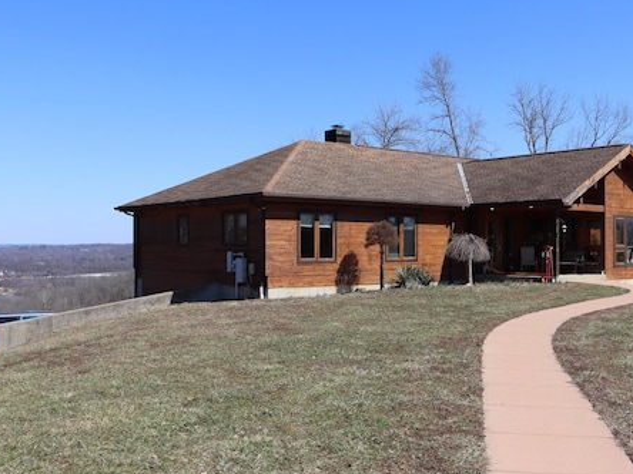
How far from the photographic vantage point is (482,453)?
17.6ft

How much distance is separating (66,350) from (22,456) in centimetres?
627

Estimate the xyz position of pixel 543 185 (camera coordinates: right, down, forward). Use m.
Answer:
(7.37, -1.67, 21.08)

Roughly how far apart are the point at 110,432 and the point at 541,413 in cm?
418

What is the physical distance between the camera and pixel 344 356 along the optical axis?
9.50 m

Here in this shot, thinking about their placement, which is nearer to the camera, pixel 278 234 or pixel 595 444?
pixel 595 444

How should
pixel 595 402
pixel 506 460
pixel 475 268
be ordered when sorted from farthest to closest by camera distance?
pixel 475 268
pixel 595 402
pixel 506 460

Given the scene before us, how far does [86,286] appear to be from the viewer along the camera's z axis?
231ft

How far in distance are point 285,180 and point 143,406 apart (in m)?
12.3

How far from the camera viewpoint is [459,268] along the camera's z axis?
73.4ft

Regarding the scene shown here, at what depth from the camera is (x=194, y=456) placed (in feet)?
17.9

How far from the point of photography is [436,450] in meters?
5.44

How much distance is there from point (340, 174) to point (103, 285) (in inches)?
2097

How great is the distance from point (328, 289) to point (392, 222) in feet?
10.6

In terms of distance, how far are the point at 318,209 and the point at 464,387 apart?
11.8 meters

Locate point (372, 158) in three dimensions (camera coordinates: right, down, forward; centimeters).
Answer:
(204, -284, 2359)

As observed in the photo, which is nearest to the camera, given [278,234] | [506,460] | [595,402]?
[506,460]

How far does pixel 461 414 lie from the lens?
6454 mm

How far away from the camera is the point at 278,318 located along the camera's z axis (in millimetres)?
14134

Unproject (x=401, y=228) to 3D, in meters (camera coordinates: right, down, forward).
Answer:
(2.71, -0.28, 20.88)

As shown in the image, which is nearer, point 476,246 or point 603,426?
point 603,426

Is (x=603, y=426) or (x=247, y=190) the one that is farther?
(x=247, y=190)

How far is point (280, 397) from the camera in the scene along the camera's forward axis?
7.23 meters
